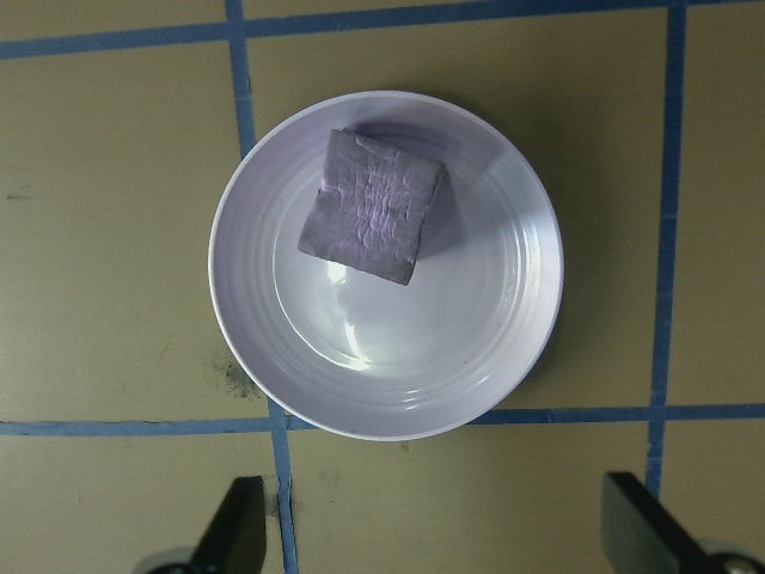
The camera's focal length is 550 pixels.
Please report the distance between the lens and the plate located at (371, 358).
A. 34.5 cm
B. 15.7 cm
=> A
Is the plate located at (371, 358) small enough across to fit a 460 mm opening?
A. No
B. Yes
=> B
